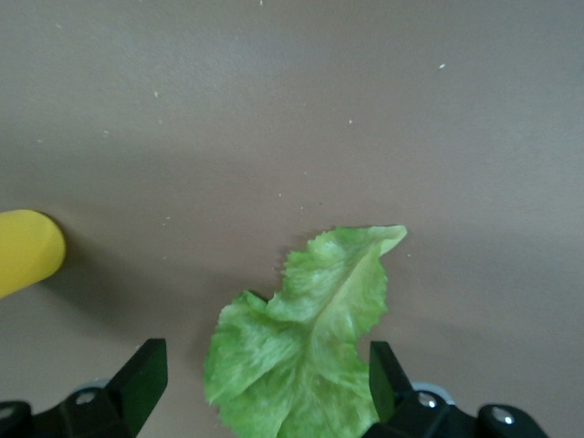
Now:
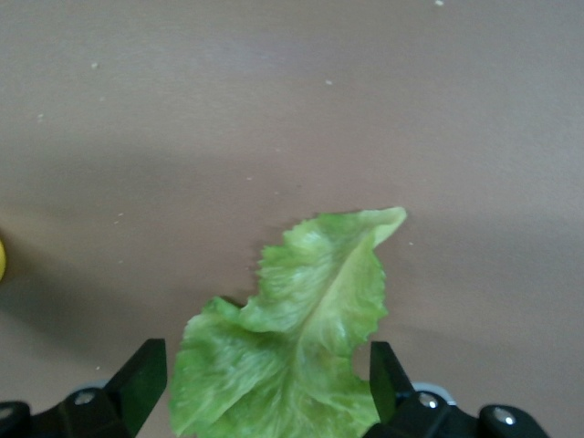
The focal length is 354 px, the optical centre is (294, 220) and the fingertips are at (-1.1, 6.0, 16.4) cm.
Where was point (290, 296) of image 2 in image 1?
[308, 293]
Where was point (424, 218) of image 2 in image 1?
[421, 235]
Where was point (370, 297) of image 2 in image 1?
[374, 297]
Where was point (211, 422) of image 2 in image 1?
[235, 395]
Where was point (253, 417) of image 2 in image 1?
[270, 393]
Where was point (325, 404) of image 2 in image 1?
[332, 382]
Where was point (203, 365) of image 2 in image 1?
[234, 346]
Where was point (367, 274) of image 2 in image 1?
[373, 278]
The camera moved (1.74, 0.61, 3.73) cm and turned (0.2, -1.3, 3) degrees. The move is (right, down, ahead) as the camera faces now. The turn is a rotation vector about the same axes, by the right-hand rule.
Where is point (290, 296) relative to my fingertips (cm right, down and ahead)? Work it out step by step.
In image 1: (308, 293)
Lens distortion: small
With the camera's turn undone = (308, 293) rotated by (-0.2, 1.3, -3) degrees = (320, 293)
Parallax in x = 320 − 290 = 30 px
Pixels from centre = 320 − 294 = 26 px
Depth = (focal length × move right − pixels from centre × move ahead) ÷ parallax = (354 × 1.74 − 26 × 3.73) ÷ 30 = (615.96 − 96.98) ÷ 30 = 518.98 ÷ 30 = 17.3 cm
Right of the camera = (x − centre x) × depth ÷ focal length = (290 − 294) × 17.3 ÷ 354 = -0.2 cm
Down from the camera = (y − centre y) × depth ÷ focal length = (296 − 220) × 17.3 ÷ 354 = 3.7 cm
Offset = (right, down, depth) − fingertips = (-0.2, 3.7, 17.3) − (-1.1, 6.0, 16.4) = (0.9, -2.3, 0.9) cm
Between the fingers? no
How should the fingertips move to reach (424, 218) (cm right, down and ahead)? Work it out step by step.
In image 1: (421, 235)
Lens distortion: small
With the camera's turn undone = (421, 235) rotated by (-0.2, 1.3, -3) degrees = (431, 229)
Parallax in y = 229 − 218 = 11 px
Pixels from centre = 229 − 220 = 9 px
Depth = (focal length × move down − pixels from centre × move ahead) ÷ parallax = (354 × 0.61 − 9 × 3.73) ÷ 11 = (215.94 − 33.57) ÷ 11 = 182.37 ÷ 11 = 16.6 cm
Right of the camera = (x − centre x) × depth ÷ focal length = (424 − 294) × 16.6 ÷ 354 = 6.1 cm
Down from the camera = (y − centre y) × depth ÷ focal length = (218 − 220) × 16.6 ÷ 354 = -0.1 cm
Offset = (right, down, depth) − fingertips = (6.1, -0.1, 16.6) − (-1.1, 6.0, 16.4) = (7.2, -6.1, 0.2) cm
Between the fingers? no
